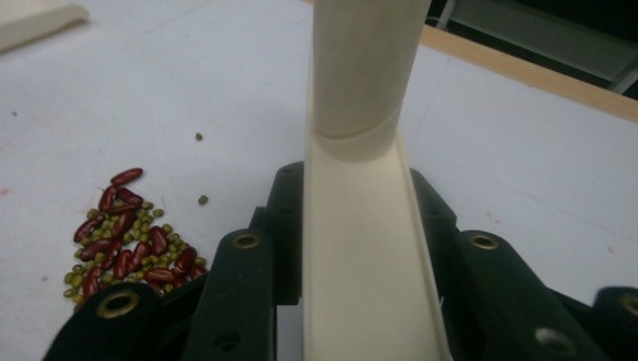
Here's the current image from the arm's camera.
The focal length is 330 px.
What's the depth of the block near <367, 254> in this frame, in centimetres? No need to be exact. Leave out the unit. 7
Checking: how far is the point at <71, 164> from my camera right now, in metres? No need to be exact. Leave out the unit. 0.18
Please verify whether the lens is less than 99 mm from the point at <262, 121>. no
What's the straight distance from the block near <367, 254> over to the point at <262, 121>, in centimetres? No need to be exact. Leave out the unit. 17
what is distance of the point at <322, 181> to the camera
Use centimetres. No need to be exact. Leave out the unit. 9
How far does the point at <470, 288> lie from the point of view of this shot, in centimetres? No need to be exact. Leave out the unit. 6
